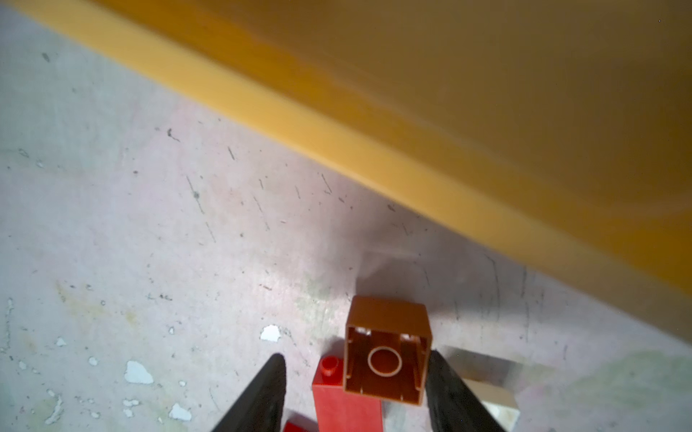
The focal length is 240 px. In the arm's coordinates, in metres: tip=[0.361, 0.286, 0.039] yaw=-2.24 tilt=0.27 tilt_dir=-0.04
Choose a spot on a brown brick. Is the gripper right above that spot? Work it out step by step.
Brown brick: at (385, 358)
Spot straight below the gripper: (352, 345)
Gap right in the image ≈ 0.015 m
Gap up in the image ≈ -0.004 m
Image right, in the arm's axes = (cos(yaw), sin(yaw)) = (cos(-2.24), sin(-2.24)) = (-0.620, -0.784)
Image up, in the arm's axes = (-sin(yaw), cos(yaw)) = (0.784, -0.620)
Move = gap right × image right + gap up × image up = 0.015 × (-0.620, -0.784) + (-0.004) × (0.784, -0.620) = (-0.012, -0.009) m
New position = tip + move = (0.361, 0.286) + (-0.012, -0.009) = (0.349, 0.277) m
Distance to move = √((-0.012)² + (-0.009)²) = 0.015 m
Lined up (within 0.02 m)? 0.015 < 0.02, so yes
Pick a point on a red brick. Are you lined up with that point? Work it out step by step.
Red brick: at (344, 403)
Spot straight below the gripper: (352, 345)
Gap right in the image ≈ -0.004 m
Gap up in the image ≈ -0.032 m
Image right, in the arm's axes = (cos(yaw), sin(yaw)) = (cos(-2.24), sin(-2.24)) = (-0.620, -0.784)
Image up, in the arm's axes = (-sin(yaw), cos(yaw)) = (0.784, -0.620)
Move = gap right × image right + gap up × image up = -0.004 × (-0.620, -0.784) + (-0.032) × (0.784, -0.620) = (-0.023, 0.023) m
New position = tip + move = (0.361, 0.286) + (-0.023, 0.023) = (0.338, 0.309) m
Distance to move = √((-0.023)² + 0.023²) = 0.033 m
Lined up (within 0.02 m)? 0.033 ≥ 0.02, so no
